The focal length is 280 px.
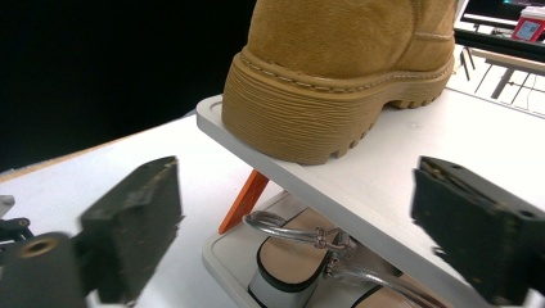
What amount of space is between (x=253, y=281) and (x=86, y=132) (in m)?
1.06

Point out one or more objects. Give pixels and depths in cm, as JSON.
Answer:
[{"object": "shelf", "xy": [386, 173], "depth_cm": 15.6}, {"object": "orange strut", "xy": [244, 198], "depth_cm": 29.9}, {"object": "sandal", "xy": [289, 263], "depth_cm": 22.8}]

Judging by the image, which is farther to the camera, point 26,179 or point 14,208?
point 26,179

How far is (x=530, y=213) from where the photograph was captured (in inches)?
2.46

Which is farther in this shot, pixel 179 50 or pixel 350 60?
pixel 179 50

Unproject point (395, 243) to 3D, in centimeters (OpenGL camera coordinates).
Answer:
(5.0, -3.6, -11.2)

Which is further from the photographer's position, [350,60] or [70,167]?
[70,167]

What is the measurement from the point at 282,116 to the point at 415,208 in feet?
0.24

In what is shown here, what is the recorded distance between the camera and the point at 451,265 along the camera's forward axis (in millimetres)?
80

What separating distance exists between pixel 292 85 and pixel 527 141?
0.20 m

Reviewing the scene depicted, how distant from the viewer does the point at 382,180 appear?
15.0cm

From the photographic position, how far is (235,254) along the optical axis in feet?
0.94

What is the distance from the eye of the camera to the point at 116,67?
102.2cm

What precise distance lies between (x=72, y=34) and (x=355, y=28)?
40.36 inches

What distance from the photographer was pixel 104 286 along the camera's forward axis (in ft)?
0.21

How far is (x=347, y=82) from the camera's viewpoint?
14.0 centimetres

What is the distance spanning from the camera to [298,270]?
22.4cm

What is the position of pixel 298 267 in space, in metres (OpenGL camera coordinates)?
(0.022, -0.093, -0.226)
